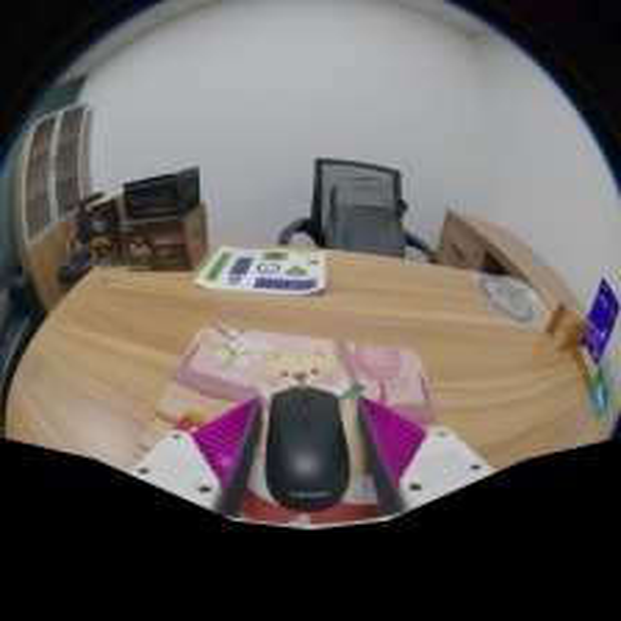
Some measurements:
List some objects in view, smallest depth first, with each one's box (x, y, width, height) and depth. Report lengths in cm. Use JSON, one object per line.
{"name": "pink cartoon mouse pad", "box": [158, 324, 277, 203], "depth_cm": 22.8}
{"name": "black box", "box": [125, 166, 75, 53], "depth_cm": 29.2}
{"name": "brown cardboard box", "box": [119, 205, 89, 67], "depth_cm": 33.5}
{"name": "white sticker sheet", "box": [194, 247, 133, 47], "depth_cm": 39.0}
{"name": "black office chair", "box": [277, 158, 161, 105], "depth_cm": 94.5}

